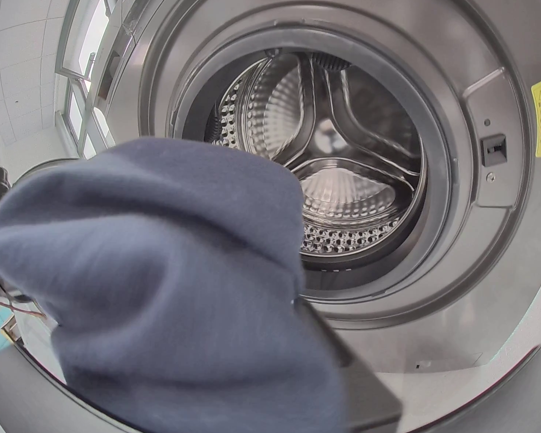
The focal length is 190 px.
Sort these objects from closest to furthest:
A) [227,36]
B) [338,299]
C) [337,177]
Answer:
[227,36], [338,299], [337,177]

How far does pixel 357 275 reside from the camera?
23.8cm

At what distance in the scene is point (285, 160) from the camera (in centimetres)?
48.5

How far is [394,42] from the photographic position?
0.079m

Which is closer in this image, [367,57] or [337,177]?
[367,57]

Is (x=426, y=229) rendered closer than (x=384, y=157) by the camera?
Yes

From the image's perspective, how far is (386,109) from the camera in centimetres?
31.8

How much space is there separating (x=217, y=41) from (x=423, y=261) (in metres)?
0.285

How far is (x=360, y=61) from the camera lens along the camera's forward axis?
9.4cm

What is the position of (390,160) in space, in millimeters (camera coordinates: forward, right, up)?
(367, 267, 120)

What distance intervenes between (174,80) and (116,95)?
6.11 inches

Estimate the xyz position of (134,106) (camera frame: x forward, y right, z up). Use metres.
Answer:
(0.214, -0.202, 0.155)

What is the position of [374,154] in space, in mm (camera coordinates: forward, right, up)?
(371, 230, 133)

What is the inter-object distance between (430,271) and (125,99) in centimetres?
45.1

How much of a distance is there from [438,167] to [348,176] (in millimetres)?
337

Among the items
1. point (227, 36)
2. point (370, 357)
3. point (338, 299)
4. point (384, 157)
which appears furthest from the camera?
point (384, 157)

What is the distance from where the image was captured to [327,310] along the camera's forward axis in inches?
10.61

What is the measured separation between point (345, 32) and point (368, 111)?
306 millimetres

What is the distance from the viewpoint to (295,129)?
42.1 cm

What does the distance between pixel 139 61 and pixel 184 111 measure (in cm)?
10.6

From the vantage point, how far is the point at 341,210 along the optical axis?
48.0 centimetres

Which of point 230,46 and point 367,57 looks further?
point 230,46

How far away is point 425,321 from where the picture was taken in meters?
0.187
